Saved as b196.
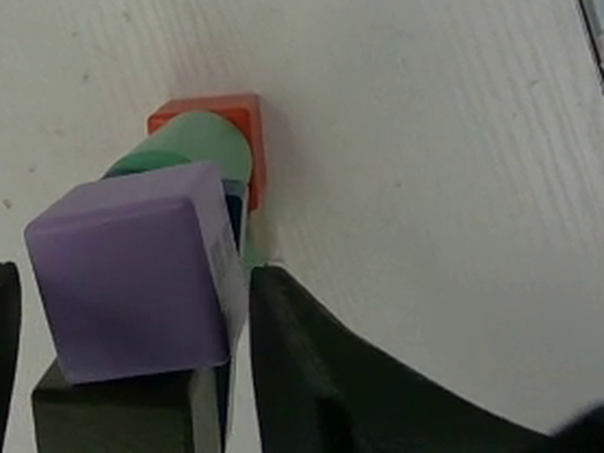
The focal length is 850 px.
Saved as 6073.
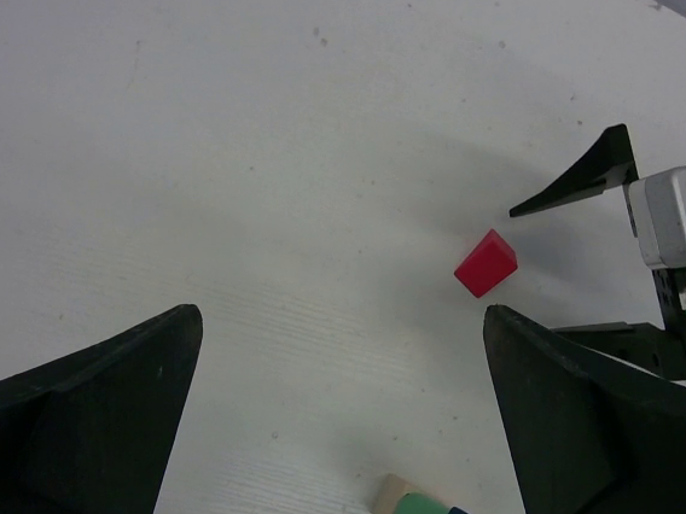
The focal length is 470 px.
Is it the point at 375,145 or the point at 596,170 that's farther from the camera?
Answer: That's the point at 375,145.
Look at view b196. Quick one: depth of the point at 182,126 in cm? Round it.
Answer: Close to 21 cm.
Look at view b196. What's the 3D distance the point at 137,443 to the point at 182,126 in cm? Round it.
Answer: I'd say 9 cm.
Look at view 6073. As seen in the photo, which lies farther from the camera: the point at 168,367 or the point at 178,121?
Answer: The point at 178,121, it's more distant.
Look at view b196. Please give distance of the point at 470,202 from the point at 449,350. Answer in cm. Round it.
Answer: Close to 5 cm.
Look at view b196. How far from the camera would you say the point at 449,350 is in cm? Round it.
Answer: Around 28 cm.
